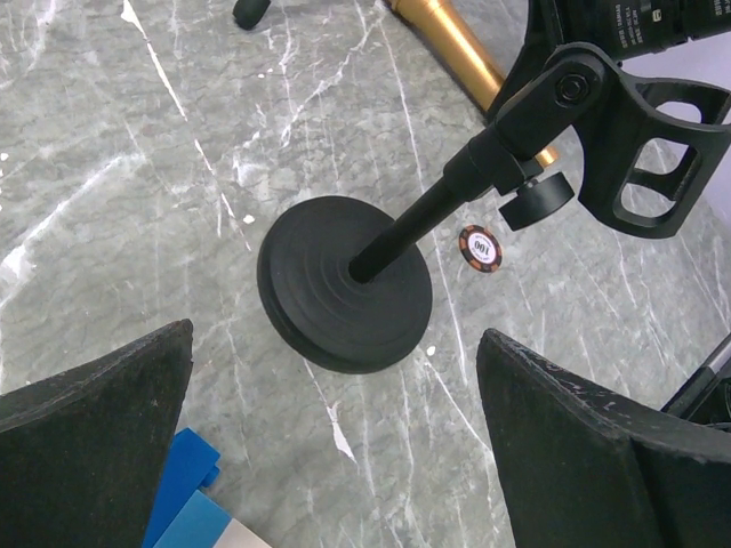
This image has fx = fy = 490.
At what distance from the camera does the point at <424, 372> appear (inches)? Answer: Somewhere near 12.3 inches.
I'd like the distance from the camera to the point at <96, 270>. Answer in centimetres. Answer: Somewhere near 24.4 centimetres.
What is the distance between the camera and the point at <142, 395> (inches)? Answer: The depth is 4.5 inches.
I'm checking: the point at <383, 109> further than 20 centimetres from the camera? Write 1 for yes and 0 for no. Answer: 1
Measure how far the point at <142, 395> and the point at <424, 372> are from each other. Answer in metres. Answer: Straight line: 0.222 metres.
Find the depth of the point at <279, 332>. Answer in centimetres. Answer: Roughly 27.6 centimetres.
